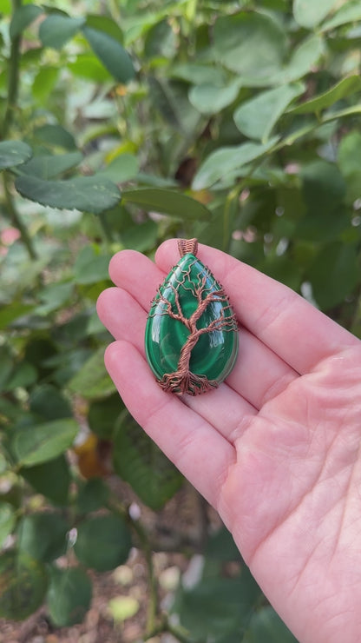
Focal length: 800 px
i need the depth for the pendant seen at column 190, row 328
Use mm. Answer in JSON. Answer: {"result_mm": 265}
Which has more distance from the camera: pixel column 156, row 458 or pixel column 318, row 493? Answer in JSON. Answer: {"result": "pixel column 156, row 458"}
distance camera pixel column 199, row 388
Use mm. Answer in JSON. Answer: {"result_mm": 265}
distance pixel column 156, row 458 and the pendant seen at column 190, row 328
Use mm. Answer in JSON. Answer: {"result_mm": 56}
